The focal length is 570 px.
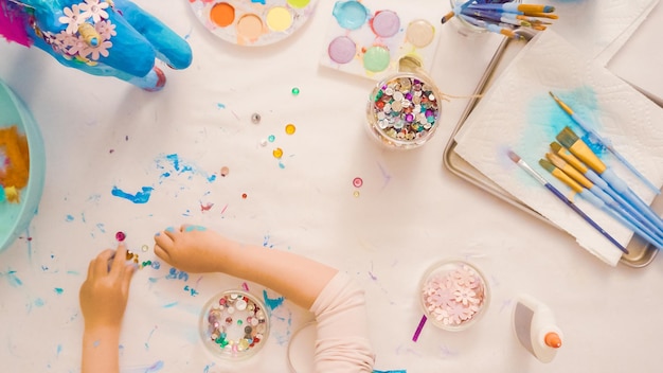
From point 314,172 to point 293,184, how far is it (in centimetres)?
3

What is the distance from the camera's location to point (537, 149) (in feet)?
2.48

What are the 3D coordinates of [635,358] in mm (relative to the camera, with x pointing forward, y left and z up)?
(772, -414, -234)

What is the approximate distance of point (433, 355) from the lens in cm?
77

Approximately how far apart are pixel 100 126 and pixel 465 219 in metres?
0.52

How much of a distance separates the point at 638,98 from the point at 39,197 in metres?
0.81

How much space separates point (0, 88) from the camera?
752mm

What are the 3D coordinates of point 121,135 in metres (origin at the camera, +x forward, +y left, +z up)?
(0.79, 0.29, 0.07)

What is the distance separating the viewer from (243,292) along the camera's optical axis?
0.77 metres

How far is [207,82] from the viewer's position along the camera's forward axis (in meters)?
0.79

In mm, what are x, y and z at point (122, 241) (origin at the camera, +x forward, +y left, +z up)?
(782, 288, -75)

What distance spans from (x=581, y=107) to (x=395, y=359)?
42 centimetres

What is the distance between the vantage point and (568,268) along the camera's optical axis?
2.54ft

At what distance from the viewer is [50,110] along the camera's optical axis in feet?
2.58

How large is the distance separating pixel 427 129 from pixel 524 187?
163mm

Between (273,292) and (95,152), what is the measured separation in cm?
31

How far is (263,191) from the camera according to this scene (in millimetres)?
781

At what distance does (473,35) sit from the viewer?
769mm
